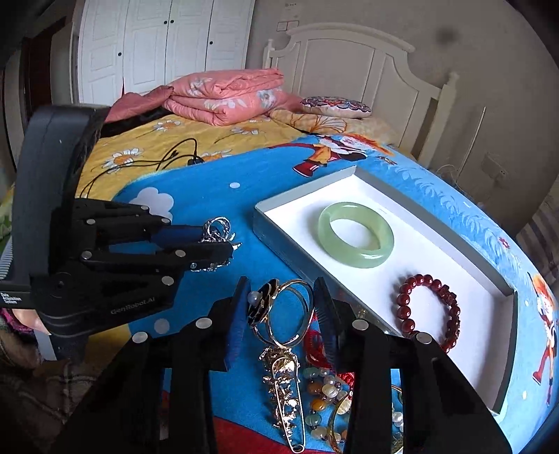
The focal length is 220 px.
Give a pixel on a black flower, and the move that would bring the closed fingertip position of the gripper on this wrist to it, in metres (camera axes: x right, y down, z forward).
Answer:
(260, 304), offset (-0.012, 0.002, -0.021)

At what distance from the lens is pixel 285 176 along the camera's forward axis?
0.289m

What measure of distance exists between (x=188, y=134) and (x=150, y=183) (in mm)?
703

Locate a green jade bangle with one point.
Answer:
(356,234)

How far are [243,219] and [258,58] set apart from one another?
2173 mm

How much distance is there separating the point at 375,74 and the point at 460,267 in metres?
1.235

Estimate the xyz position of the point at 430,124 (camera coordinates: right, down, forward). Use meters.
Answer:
(0.783, -0.561, 0.824)

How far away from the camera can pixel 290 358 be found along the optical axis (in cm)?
11.5

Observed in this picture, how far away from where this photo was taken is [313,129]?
91.4 centimetres

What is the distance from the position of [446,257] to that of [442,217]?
10.5 centimetres

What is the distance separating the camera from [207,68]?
1572 millimetres

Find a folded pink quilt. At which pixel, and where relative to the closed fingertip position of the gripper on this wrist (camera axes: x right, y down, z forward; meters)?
[229,102], offset (-0.246, -0.643, 0.733)

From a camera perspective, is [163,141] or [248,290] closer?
[248,290]

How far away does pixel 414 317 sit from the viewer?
14.9 cm

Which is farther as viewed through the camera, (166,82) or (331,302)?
(166,82)

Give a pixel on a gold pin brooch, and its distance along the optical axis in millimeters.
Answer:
(283, 384), 106 millimeters

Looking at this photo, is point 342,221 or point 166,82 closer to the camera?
point 342,221

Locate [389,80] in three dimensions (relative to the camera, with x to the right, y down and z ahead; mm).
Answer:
(606, -842, 874)

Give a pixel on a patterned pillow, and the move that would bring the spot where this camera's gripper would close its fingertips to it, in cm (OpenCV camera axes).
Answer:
[335, 105], offset (25.9, -63.4, 74.6)

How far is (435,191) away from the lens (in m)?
0.346

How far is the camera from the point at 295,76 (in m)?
1.352

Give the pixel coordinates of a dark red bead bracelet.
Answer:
[428, 311]

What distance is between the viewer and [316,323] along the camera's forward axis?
145 millimetres
